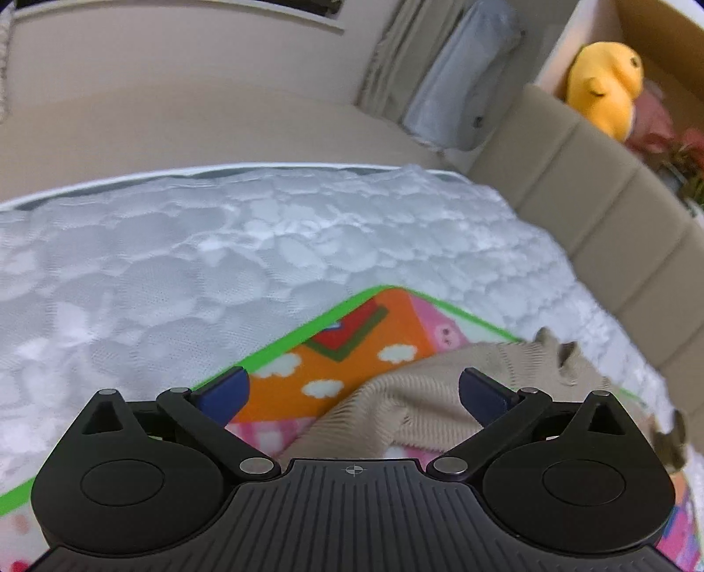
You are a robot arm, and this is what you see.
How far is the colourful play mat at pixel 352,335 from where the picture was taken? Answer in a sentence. Its depth is about 280 millimetres.
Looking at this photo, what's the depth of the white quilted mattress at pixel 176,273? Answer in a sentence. It's roughly 261 millimetres from the lens.
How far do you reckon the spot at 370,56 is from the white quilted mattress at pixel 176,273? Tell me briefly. Close to 1418 millimetres.
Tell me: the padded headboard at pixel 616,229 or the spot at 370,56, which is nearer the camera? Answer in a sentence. Pretty sure it's the padded headboard at pixel 616,229.
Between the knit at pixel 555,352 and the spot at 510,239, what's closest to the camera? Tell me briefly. Going with the knit at pixel 555,352.
